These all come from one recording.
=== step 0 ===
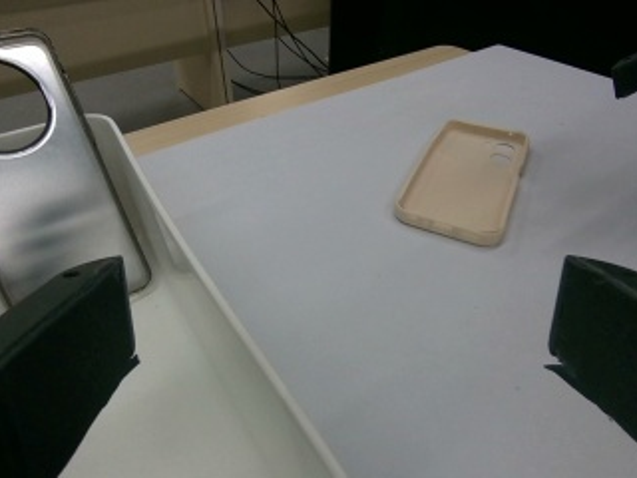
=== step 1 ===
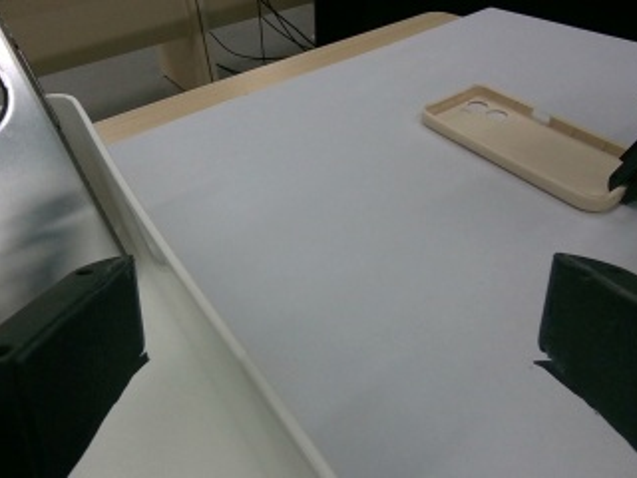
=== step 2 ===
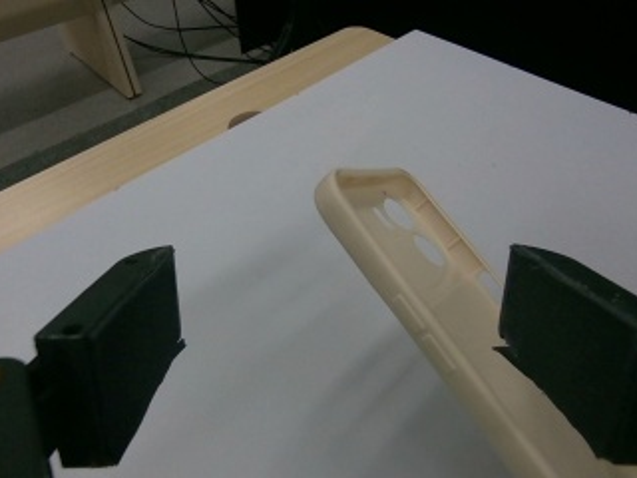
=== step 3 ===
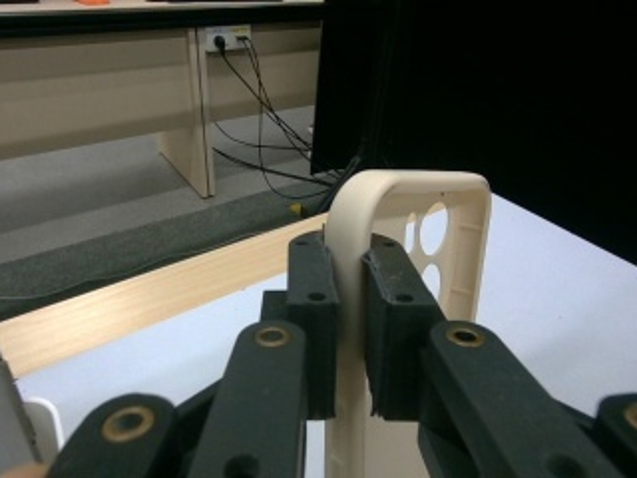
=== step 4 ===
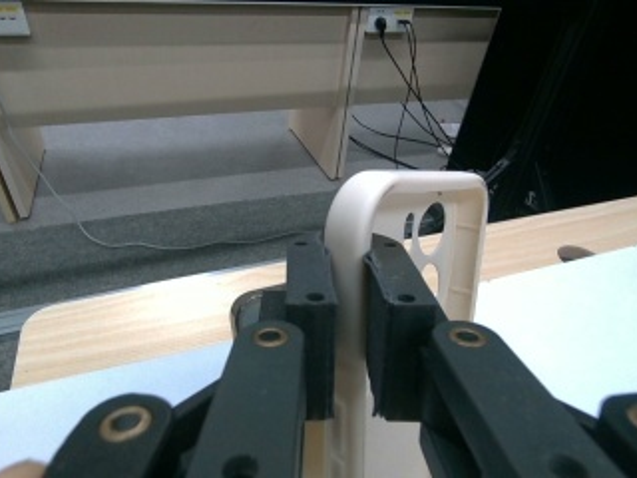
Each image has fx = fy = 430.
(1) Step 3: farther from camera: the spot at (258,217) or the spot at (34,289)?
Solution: spot at (258,217)
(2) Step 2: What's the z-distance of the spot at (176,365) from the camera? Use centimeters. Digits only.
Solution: 25.1
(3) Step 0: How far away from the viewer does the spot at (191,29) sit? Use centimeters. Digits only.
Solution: 156.5
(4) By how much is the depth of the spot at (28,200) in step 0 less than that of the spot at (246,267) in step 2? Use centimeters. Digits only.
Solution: 5.4
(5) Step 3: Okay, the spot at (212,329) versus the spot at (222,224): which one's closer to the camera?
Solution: spot at (212,329)
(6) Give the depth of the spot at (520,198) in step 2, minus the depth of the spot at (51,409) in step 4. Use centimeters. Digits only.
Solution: 6.7
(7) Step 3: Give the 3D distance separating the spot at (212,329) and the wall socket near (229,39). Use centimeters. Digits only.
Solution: 137.4
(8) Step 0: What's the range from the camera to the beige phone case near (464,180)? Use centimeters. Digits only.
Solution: 37.7
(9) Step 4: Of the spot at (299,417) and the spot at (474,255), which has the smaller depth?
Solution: spot at (299,417)
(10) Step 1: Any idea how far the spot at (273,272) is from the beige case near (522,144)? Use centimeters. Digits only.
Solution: 23.8
